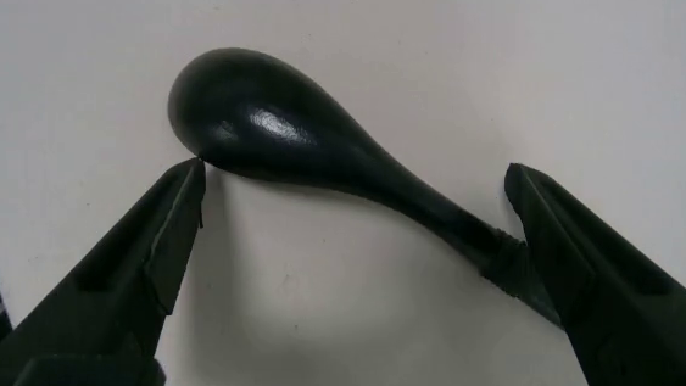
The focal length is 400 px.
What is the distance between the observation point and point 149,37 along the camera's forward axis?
156 mm

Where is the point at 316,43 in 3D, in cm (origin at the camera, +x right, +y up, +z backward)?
(-1.1, 6.3, -16.5)

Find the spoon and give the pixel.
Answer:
(271, 129)

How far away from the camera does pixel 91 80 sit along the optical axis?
14.9 centimetres

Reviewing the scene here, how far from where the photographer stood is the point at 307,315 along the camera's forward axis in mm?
138

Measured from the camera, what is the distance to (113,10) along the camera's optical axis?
0.154 meters

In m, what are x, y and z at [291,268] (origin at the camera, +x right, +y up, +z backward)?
(-0.018, -0.027, -0.140)

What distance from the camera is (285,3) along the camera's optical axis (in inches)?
6.53

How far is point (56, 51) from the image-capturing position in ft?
0.486

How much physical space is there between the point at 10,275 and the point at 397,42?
16.8cm

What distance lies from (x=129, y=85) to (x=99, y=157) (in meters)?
0.031

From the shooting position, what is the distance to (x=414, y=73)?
0.515ft

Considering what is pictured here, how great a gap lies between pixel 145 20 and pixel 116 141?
5.2cm

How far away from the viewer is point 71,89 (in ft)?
0.484

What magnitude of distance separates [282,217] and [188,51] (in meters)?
0.079
